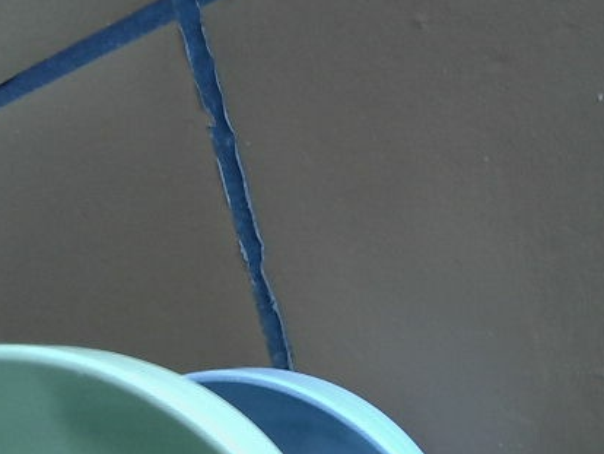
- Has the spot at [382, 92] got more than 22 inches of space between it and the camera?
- Nope
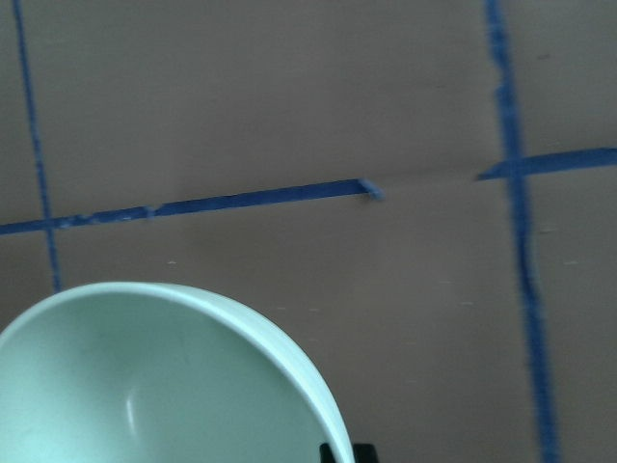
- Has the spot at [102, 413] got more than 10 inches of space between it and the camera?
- Nope
